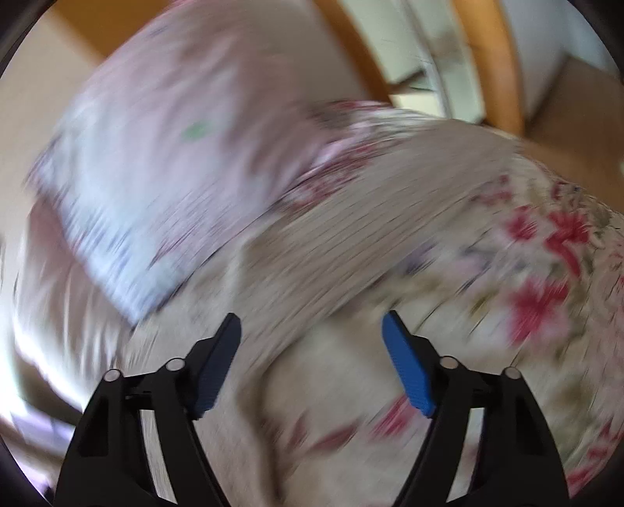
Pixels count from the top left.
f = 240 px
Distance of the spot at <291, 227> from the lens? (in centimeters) 23.3 cm, roughly.
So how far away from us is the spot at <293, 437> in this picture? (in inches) 4.7 in, roughly.
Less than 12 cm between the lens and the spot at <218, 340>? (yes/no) Yes
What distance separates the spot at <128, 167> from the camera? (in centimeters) 22.4 cm or so.
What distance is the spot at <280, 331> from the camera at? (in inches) Maybe 6.8 in.
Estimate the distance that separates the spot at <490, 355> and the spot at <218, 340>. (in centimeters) I get 12.9 cm.
